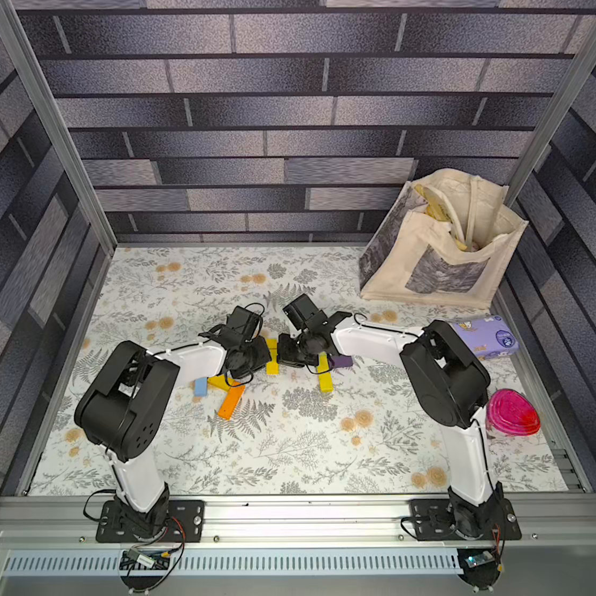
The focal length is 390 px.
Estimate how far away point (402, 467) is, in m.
0.823
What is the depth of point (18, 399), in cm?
83.7
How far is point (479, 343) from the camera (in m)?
0.938
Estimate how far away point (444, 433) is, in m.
0.606
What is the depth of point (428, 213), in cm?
93.3
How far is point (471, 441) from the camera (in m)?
0.581
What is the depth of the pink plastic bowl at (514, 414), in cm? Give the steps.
Opposite edges: (499, 429), (528, 399)
Actual size ≈ 8.9 cm
Size in pixels = √((528 - 499)² + (429 - 399)²) = 42 px
Distance from the camera = focal length × actual size / size in pixels = 390 × 8.9 / 42 = 82.6 cm
